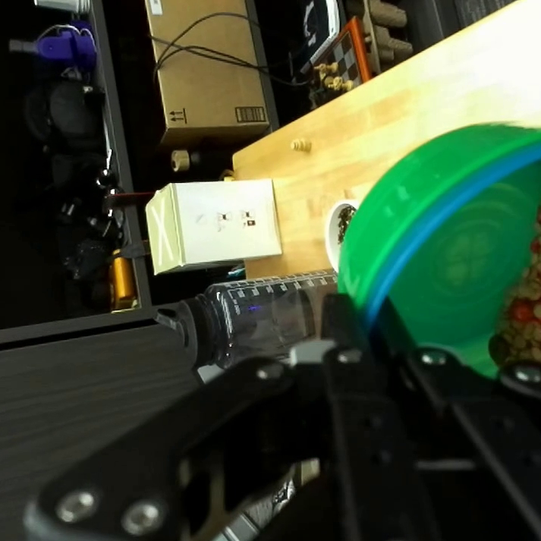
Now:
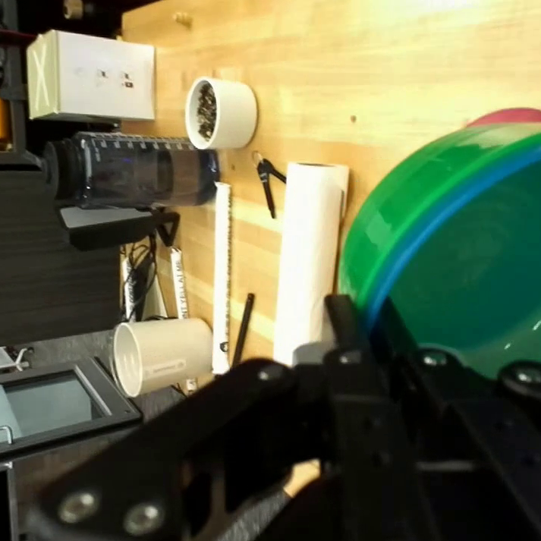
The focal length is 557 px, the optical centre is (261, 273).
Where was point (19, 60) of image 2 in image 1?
[137, 218]
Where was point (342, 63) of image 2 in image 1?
hidden
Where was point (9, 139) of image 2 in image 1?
[134, 295]
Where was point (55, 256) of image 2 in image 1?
hidden
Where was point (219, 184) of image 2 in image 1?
hidden
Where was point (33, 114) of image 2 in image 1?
[157, 269]
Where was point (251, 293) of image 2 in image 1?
hidden
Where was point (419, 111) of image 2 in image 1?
out of view
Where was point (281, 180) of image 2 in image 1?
hidden
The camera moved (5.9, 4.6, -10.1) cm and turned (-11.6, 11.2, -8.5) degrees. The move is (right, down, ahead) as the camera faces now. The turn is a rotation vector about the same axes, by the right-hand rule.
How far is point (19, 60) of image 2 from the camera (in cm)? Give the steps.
Same point in image 1: (137, 218)
Lens distortion: small
Corrected for the turn = (137, 218) rotated by (11.6, -11.2, 8.5) degrees = (27, 63)
Shift in x = 27 - 19 = 8 px, too small to triangulate
Estimated depth ≈ 121.3 cm
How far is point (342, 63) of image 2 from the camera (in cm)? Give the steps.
Same point in image 1: hidden, so can't triangulate
Estimated depth ≈ 53.4 cm
